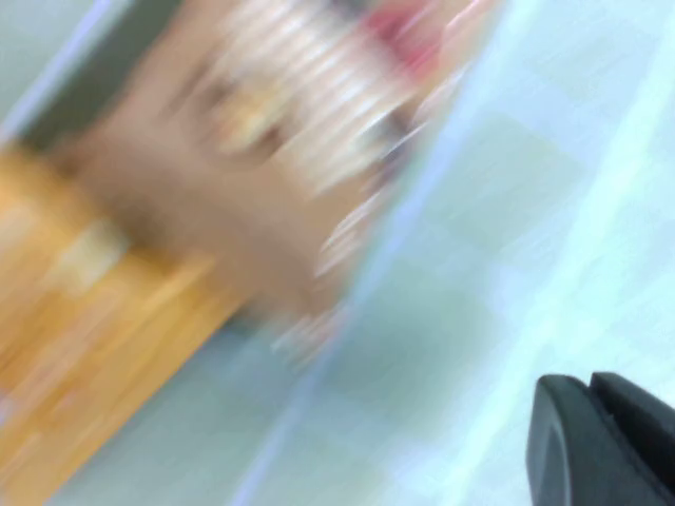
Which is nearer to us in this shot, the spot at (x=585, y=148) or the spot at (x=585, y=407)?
spot at (x=585, y=407)

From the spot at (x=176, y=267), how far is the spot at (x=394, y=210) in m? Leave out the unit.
0.057

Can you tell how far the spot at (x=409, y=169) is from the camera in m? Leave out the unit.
0.161

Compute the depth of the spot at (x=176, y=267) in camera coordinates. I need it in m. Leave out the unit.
0.132

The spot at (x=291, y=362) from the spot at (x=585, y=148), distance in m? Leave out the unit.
0.097

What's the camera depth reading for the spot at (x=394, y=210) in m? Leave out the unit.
0.159

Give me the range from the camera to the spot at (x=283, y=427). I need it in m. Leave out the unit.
0.147

